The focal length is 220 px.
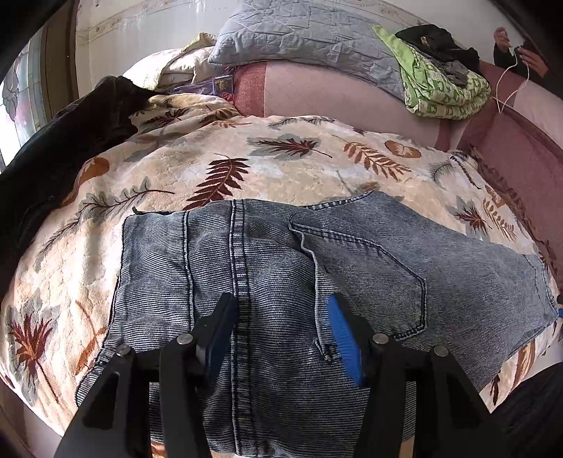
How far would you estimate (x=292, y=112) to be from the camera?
54.4cm

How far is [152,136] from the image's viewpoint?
0.33m

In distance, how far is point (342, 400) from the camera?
9.0 cm

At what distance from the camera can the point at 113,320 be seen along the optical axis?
109mm

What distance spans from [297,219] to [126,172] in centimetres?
28.0

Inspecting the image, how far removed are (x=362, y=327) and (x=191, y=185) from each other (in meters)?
0.26

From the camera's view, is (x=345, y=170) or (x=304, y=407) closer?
(x=304, y=407)

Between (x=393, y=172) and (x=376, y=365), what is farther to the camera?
(x=393, y=172)

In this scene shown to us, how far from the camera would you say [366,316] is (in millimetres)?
140

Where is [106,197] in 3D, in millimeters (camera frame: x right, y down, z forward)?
(-241, -62, 223)

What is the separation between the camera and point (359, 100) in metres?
0.52

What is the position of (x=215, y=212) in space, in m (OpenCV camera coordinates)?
(-0.051, -0.024, 0.165)

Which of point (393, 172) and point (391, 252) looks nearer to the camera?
point (391, 252)

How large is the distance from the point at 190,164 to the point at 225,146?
0.09 m

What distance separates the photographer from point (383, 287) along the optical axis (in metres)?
0.16

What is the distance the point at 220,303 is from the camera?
103mm

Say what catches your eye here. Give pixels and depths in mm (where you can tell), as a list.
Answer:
- cream leaf-print fleece blanket (282, 169): 304 mm
- faded blue denim pants (282, 282): 129 mm
- grey quilted pillow (309, 39)

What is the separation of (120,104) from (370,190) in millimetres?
644
